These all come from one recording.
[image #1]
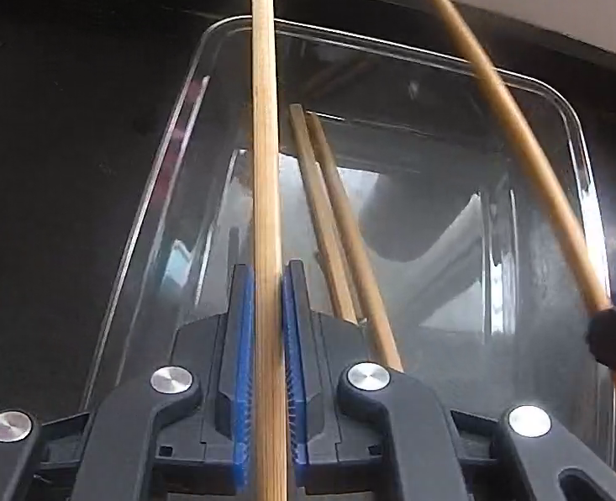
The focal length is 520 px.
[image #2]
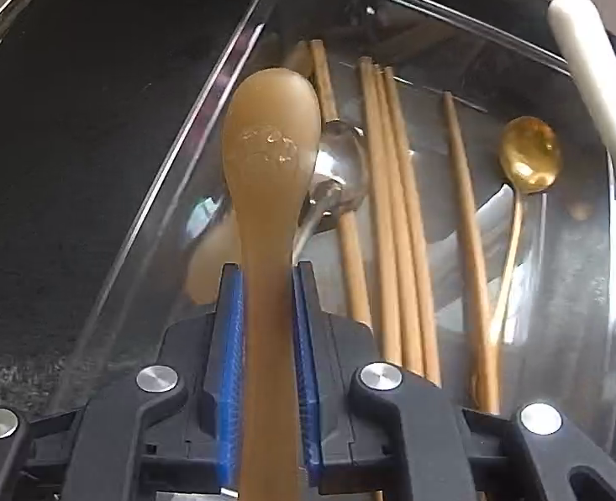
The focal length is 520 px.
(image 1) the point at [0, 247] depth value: 8.7 inches
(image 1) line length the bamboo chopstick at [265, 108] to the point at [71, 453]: 4.1 inches
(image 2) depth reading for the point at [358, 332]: 4.0 inches
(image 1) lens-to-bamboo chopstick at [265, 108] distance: 5.6 inches
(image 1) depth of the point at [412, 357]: 9.1 inches
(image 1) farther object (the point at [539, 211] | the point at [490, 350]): the point at [539, 211]
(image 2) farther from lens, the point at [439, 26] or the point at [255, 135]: the point at [439, 26]
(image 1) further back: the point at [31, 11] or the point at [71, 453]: the point at [31, 11]
